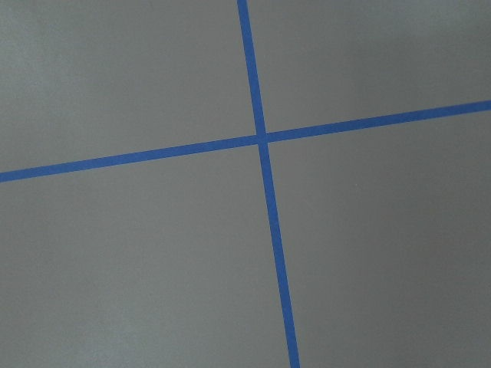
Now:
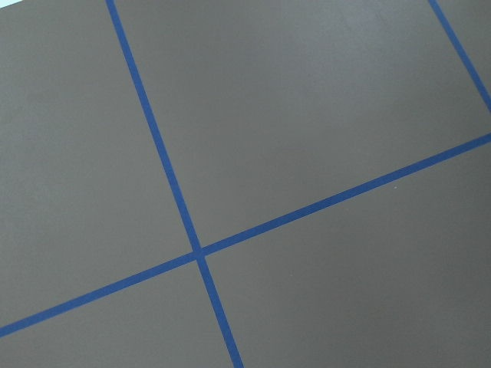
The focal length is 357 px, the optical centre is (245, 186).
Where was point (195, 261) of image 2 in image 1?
[256, 145]
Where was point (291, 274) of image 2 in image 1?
[355, 182]
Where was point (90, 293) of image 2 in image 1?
[141, 153]
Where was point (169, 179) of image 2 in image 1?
[247, 49]
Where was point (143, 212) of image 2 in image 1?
[210, 80]
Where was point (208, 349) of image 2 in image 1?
[252, 235]
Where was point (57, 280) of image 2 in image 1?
[110, 132]
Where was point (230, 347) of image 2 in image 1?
[274, 239]
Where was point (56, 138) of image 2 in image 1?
out of view
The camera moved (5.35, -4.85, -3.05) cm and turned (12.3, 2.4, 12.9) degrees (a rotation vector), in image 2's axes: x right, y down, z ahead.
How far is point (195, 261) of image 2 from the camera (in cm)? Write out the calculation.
Match in image 1: (256, 145)
Lens distortion: small
Corrected for the turn = (256, 145) rotated by (-12.3, -2.4, -12.9) degrees = (240, 222)
Shift in x = 240 - 195 = 45 px
Pixels from centre = 240 - 245 = -5 px
Depth = (focal length * move right - pixels from centre * move ahead) / shift = (357 * 5.35 - (-5) * (-3.05)) / 45 = (1909.95 - 15.25) / 45 = 1894.7 / 45 = 42.1 cm
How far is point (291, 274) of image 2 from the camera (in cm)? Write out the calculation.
Match in image 1: (355, 182)
Lens distortion: small
Corrected for the turn = (355, 182) rotated by (-12.3, -2.4, -12.9) degrees = (345, 235)
Shift in x = 345 - 291 = 54 px
Pixels from centre = 345 - 245 = 100 px
Depth = (focal length * move right - pixels from centre * move ahead) / shift = (357 * 5.35 - 100 * (-3.05)) / 54 = (1909.95 - (-305)) / 54 = 2214.95 / 54 = 41.0 cm
